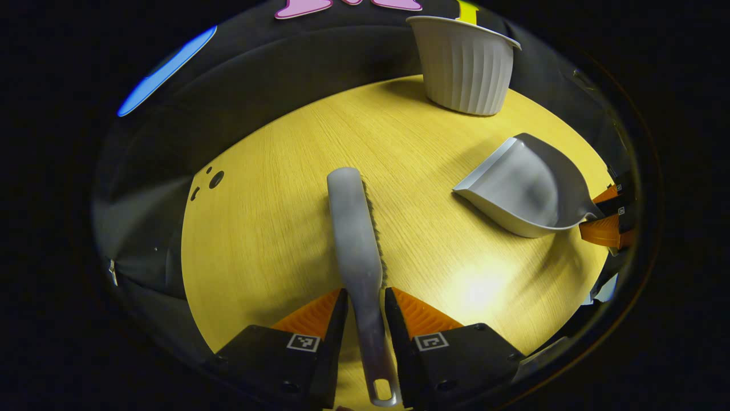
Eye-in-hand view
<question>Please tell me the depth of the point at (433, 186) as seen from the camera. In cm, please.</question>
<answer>20.8 centimetres</answer>
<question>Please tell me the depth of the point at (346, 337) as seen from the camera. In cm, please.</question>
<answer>13.5 centimetres</answer>
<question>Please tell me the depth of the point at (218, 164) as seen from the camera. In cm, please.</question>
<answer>33.8 centimetres</answer>
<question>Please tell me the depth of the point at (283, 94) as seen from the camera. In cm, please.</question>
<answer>28.9 centimetres</answer>
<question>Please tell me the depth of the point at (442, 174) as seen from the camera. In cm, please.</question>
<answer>21.5 centimetres</answer>
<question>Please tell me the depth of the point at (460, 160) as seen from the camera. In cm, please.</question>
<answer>22.1 centimetres</answer>
